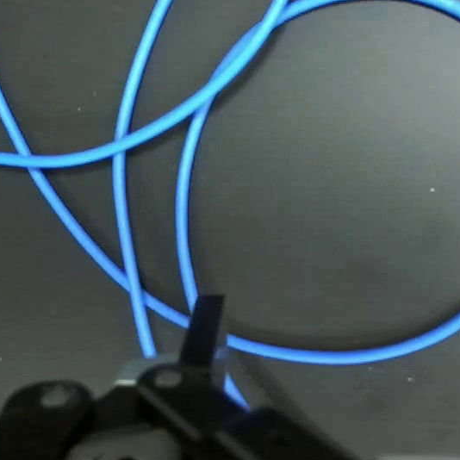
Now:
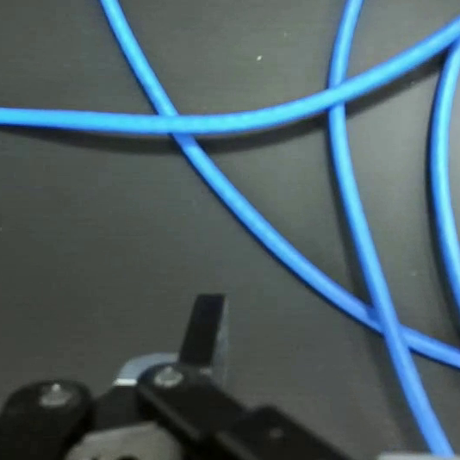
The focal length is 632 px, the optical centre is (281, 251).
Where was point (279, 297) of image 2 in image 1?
[90, 273]
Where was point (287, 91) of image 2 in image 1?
[94, 134]
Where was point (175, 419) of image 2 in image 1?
on the gripper
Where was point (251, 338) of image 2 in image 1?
[74, 297]
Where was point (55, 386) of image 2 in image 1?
on the gripper
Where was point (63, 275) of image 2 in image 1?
out of view
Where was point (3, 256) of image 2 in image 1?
out of view
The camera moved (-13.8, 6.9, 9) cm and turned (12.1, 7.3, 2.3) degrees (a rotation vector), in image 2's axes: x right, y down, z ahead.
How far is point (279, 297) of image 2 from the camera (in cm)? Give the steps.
Same point in image 1: (90, 273)
Lens distortion: small
Without the rotation = (90, 273) rotated by (-12.1, -7.3, -2.3) degrees = (-6, 425)
Shift in x = -6 - 279 = -285 px
Pixels from centre = -6 - 281 = -287 px
Depth = (focal length · move right - pixels from centre · move ahead) / shift = (632 · (-13.8) - (-287) · 9) / (-285) = (-8721.6 - (-2583)) / (-285) = -6138.6 / (-285) = 21.5 cm
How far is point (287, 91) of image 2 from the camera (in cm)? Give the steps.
Same point in image 1: (94, 134)
Lens distortion: small
Without the rotation = (94, 134) rotated by (-12.1, -7.3, -2.3) degrees = (4, 276)
Shift in x = 4 - 287 = -283 px
Pixels from centre = 4 - 281 = -277 px
Depth = (focal length · move right - pixels from centre · move ahead) / shift = (632 · (-13.8) - (-277) · 9) / (-283) = (-8721.6 - (-2493)) / (-283) = -6228.6 / (-283) = 22.0 cm
